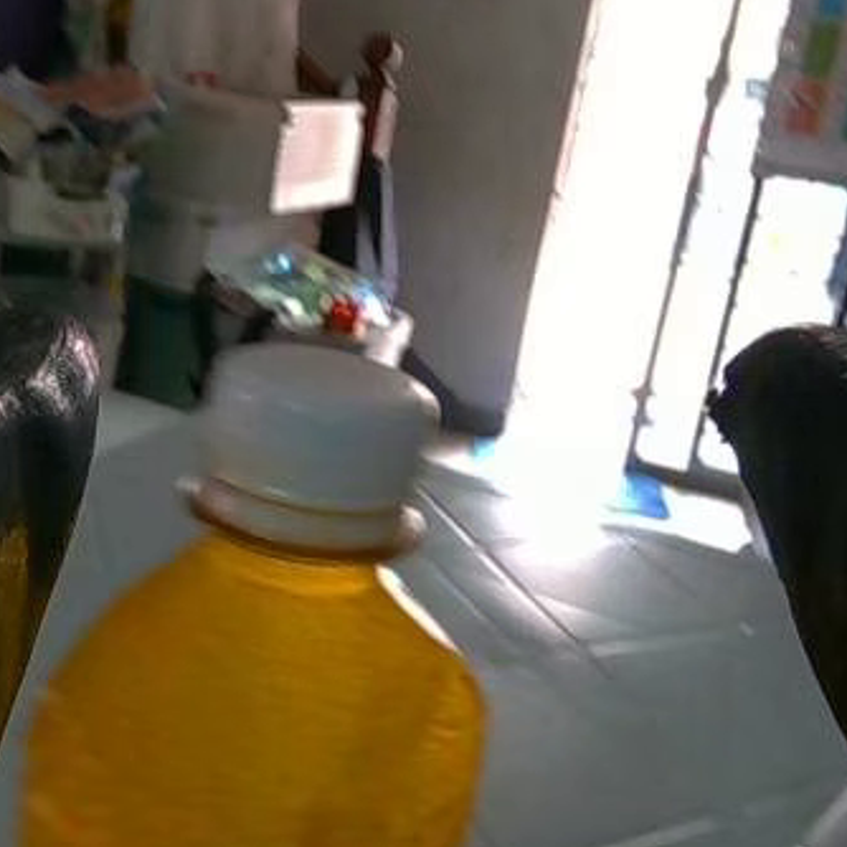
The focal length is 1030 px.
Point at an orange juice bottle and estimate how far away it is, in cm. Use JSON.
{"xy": [254, 744], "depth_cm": 12.2}
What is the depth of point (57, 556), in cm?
8.8
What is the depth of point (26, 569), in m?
0.08
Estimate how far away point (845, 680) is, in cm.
8.1
